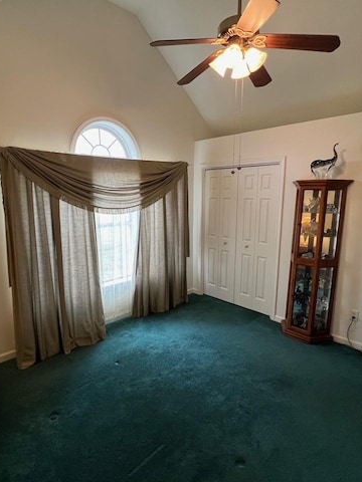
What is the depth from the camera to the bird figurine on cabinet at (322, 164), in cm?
298.8
